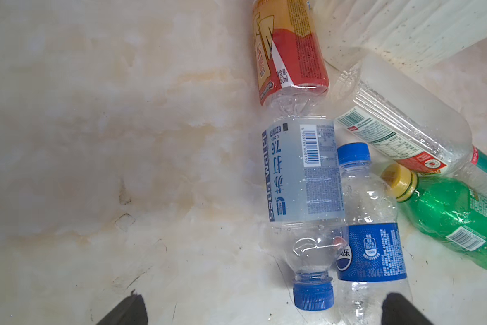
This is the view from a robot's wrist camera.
In the camera's view, should the gripper head right or left to get from the blue-capped bottle seen at [303, 183] to the green bottle seen at [462, 222]?
right
Cutting the photo along a vertical line between the blue-capped bottle seen at [303, 183] and the green bottle seen at [462, 222], which half, right or left, would the blue-capped bottle seen at [303, 183] end up in?
left
